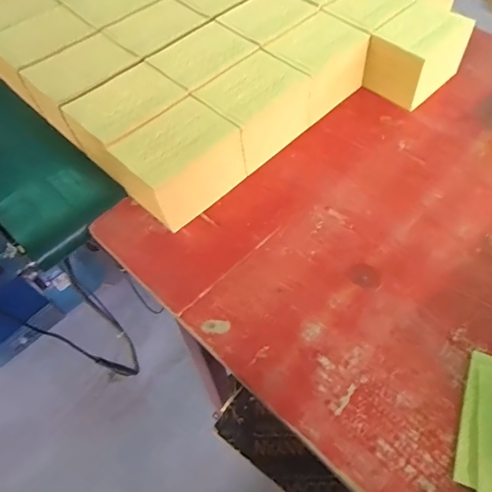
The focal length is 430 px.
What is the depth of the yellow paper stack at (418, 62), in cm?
82.3
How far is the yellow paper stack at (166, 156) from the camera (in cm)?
68.1
